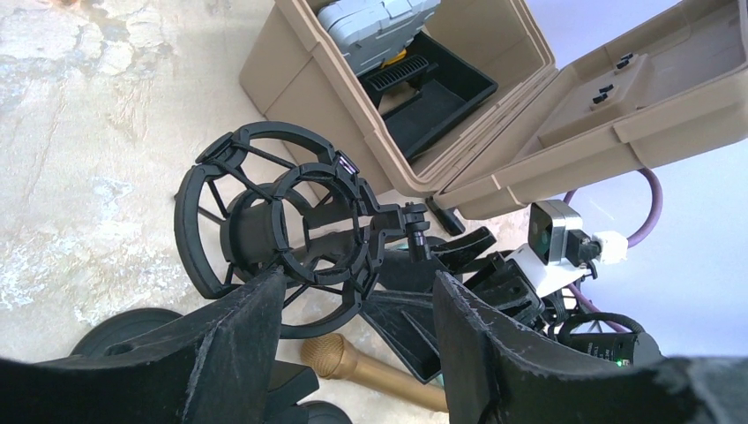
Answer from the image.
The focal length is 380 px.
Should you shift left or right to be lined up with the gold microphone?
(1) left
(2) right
1

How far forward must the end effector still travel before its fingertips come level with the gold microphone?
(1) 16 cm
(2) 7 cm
2

